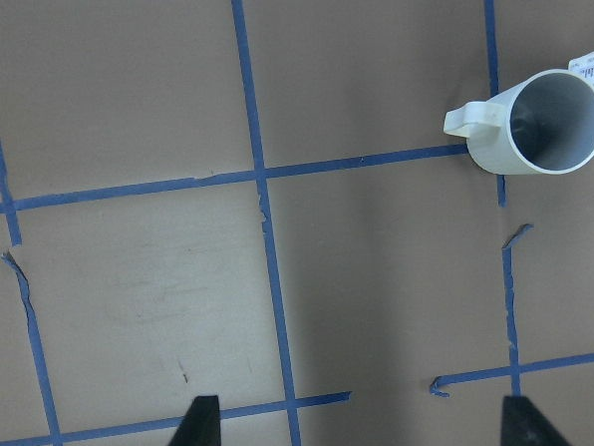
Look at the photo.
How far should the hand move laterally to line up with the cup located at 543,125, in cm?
19.9 centimeters to the right

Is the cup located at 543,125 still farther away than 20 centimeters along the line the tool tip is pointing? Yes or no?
yes

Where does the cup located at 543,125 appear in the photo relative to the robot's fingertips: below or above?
above

